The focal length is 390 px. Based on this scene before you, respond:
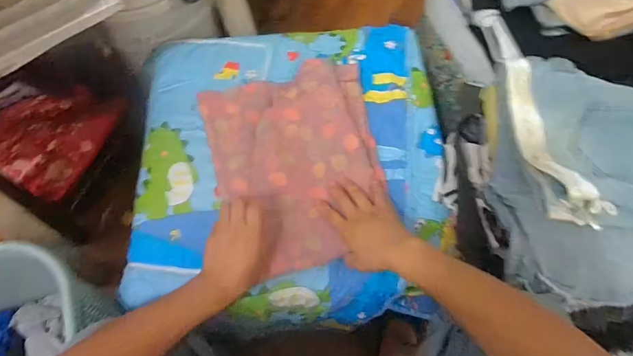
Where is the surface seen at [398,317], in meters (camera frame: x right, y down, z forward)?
(0.161, 0.276, 0.794)

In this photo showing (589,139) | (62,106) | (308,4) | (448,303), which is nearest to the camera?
(448,303)

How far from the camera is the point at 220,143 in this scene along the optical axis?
659mm

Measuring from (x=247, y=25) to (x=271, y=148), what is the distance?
16.67 inches

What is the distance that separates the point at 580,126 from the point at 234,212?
482 millimetres

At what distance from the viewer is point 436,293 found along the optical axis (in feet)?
1.52

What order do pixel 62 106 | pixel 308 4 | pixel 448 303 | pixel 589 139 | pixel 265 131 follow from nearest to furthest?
pixel 448 303 < pixel 589 139 < pixel 265 131 < pixel 62 106 < pixel 308 4

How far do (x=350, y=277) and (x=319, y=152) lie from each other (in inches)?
7.95

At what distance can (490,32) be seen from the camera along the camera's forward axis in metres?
0.77

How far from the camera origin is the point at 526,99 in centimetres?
55.5

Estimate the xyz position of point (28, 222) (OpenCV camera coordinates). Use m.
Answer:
(-0.483, 0.074, 0.633)

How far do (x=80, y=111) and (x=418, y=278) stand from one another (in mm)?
779

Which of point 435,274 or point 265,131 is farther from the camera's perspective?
point 265,131

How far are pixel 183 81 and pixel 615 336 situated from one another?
79.0 centimetres

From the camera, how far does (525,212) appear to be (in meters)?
0.50

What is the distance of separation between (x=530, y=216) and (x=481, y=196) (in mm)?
90

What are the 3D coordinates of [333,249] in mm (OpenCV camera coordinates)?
(23, 102, 568)

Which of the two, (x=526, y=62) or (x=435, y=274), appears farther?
(x=526, y=62)

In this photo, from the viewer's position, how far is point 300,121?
0.65 meters

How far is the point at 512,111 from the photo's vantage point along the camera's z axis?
555mm

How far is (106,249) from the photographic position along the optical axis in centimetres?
95.0

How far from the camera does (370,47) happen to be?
769 mm

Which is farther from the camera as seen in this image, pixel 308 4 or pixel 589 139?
pixel 308 4
